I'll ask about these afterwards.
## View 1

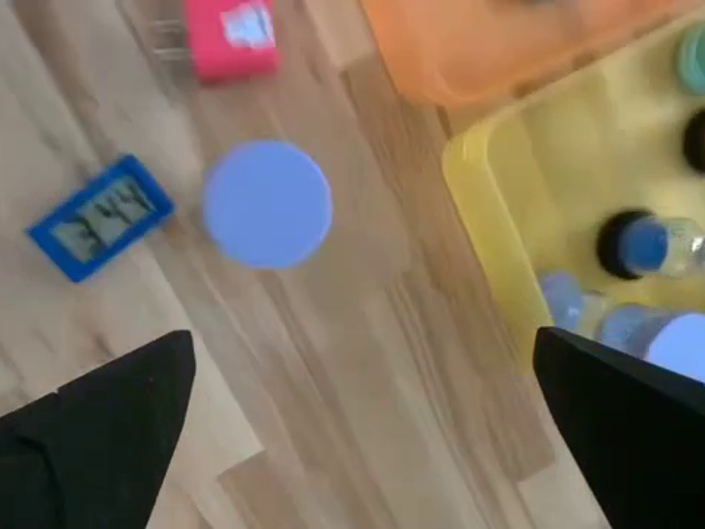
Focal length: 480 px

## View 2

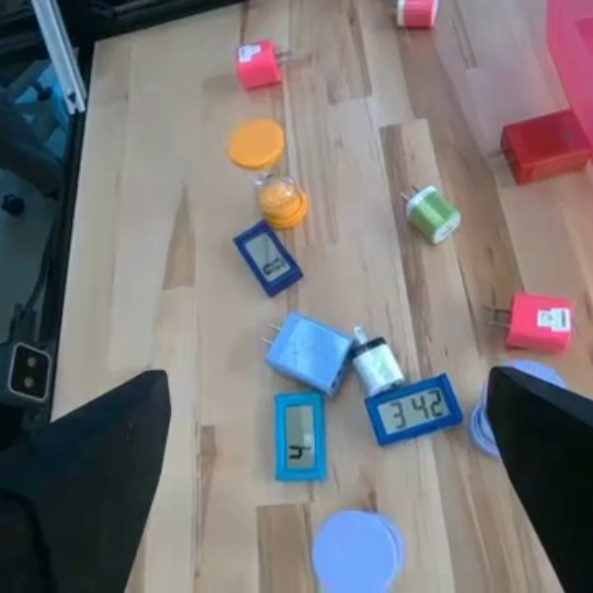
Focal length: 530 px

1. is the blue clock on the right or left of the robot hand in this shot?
right
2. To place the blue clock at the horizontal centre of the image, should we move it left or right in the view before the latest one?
right
